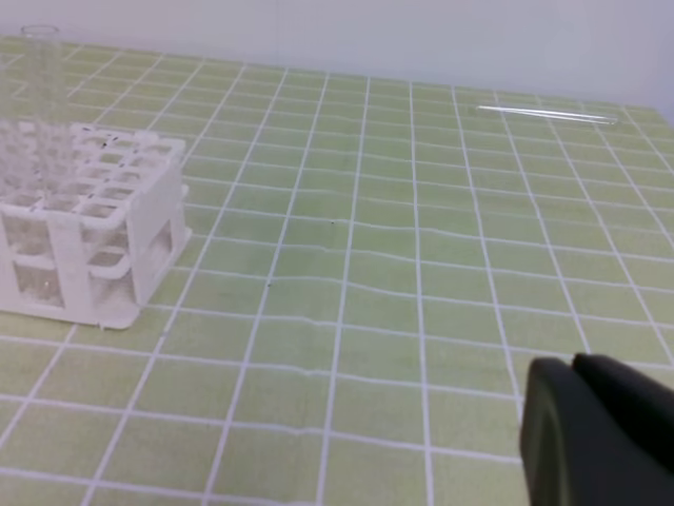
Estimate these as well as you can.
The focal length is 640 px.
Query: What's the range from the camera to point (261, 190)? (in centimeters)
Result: 49.3 cm
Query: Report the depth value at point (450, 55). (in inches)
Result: 29.2 in
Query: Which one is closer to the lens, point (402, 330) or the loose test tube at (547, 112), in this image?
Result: point (402, 330)
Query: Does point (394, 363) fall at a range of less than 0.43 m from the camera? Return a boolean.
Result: true
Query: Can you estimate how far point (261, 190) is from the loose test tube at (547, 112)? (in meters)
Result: 0.377 m
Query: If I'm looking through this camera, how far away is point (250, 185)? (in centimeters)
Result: 49.9 cm
